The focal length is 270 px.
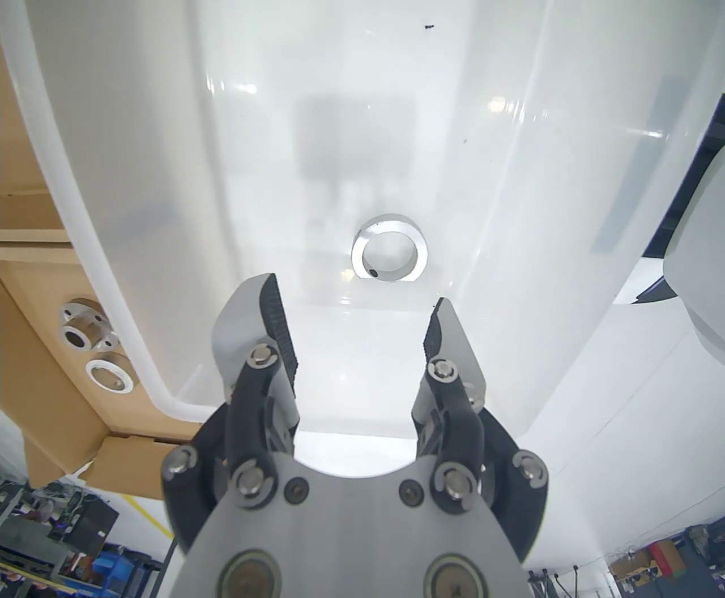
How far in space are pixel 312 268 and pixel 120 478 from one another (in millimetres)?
373

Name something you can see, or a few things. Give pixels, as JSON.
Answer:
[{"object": "clear tray", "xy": [114, 170]}]

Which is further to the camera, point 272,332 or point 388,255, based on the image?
point 388,255

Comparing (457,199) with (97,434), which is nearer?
(457,199)

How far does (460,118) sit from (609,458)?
3077mm

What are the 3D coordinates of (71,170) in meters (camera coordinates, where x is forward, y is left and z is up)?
(0.081, 0.093, 0.044)

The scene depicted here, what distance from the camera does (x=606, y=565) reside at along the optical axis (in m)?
3.107

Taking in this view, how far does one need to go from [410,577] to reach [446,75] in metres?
0.193

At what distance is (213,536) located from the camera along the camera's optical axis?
51 mm

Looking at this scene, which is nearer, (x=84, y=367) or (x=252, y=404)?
(x=252, y=404)

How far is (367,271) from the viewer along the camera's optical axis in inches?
7.24

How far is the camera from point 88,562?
2995 mm

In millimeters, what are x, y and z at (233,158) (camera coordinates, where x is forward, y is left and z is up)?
(160, 73, 87)

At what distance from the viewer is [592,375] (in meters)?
1.339

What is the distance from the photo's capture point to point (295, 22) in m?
0.124

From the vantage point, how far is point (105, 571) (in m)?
3.387

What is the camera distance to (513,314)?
200 mm

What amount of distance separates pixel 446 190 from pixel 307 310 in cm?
13.3
